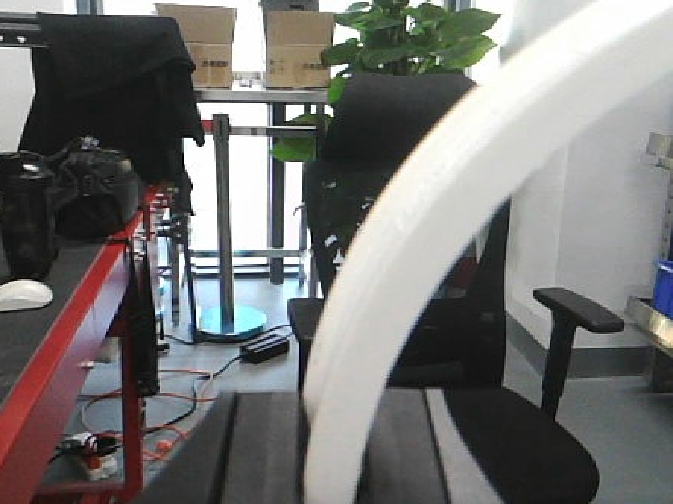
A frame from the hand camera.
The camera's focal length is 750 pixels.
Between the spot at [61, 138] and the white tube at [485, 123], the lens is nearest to the white tube at [485, 123].
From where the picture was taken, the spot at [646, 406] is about 2.3 m away.
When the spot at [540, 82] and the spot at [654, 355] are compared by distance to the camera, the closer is the spot at [540, 82].
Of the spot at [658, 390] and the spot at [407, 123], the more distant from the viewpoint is the spot at [658, 390].
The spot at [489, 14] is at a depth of 2.5 m.
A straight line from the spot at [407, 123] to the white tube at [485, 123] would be 1.5 m long.
